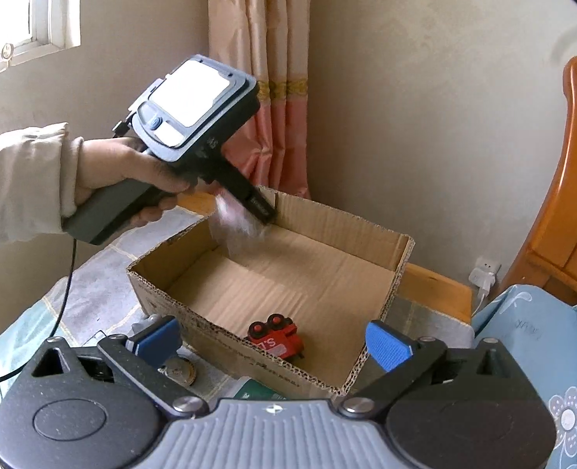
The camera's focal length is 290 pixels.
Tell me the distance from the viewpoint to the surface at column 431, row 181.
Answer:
Estimated at 799 millimetres.
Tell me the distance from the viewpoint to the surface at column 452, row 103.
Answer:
Estimated at 652 millimetres.
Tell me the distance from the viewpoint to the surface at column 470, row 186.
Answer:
Estimated at 726 millimetres.
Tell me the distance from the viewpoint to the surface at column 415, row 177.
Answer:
Estimated at 827 millimetres.
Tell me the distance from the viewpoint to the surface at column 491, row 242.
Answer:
Estimated at 745 millimetres.
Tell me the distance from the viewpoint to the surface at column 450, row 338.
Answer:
Estimated at 313 millimetres.
